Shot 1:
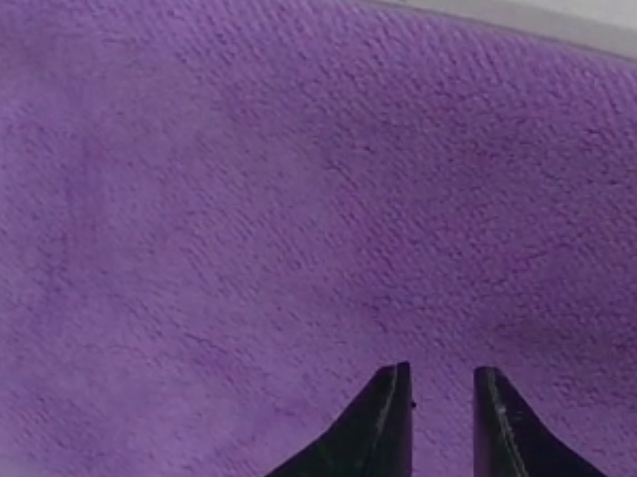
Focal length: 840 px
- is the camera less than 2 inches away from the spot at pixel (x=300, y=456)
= no
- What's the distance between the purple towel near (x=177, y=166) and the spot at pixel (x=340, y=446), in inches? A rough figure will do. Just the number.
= 3
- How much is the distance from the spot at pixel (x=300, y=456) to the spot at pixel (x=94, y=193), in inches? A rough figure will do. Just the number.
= 4
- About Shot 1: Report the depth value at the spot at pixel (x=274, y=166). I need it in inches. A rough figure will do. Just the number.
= 7
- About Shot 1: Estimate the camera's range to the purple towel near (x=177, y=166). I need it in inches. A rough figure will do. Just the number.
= 7
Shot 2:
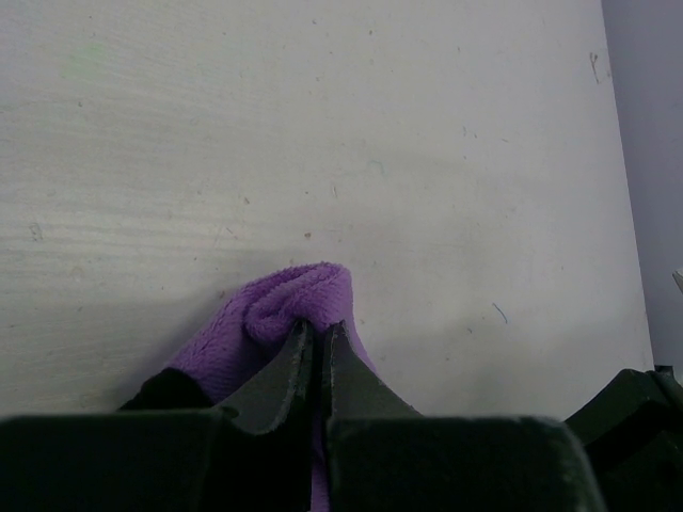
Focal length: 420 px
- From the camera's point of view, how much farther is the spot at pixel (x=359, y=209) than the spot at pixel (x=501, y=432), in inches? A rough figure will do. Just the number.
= 7
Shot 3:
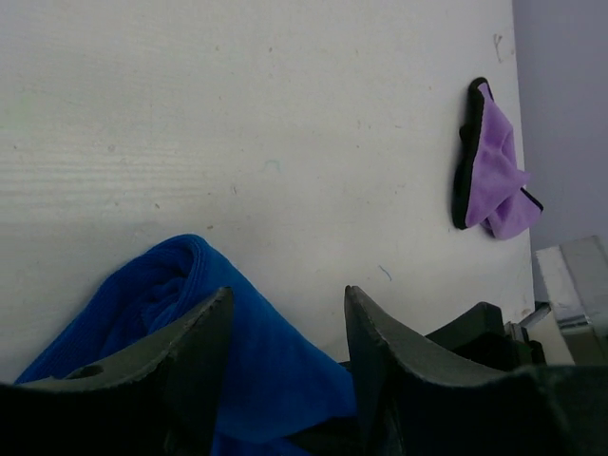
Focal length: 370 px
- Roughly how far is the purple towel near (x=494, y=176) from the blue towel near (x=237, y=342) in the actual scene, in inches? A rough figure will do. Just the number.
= 15
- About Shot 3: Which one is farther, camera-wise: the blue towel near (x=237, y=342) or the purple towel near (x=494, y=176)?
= purple towel
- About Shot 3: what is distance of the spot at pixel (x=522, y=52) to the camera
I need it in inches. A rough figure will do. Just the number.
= 26
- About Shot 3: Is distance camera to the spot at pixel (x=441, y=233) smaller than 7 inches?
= no
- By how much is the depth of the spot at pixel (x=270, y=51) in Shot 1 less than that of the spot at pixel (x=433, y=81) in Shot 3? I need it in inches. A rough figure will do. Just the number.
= 10
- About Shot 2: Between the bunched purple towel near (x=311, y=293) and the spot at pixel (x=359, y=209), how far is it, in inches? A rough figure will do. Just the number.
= 3
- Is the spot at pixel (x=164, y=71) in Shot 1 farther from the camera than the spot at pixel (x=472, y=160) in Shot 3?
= no
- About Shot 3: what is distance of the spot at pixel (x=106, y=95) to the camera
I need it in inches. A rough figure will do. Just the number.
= 7
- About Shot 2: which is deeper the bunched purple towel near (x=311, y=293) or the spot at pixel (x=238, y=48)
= spot at pixel (x=238, y=48)
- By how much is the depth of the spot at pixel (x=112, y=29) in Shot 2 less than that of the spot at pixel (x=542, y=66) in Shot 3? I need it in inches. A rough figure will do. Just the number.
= 20
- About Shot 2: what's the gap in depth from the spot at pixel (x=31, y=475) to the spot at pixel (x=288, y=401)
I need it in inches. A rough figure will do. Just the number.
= 2
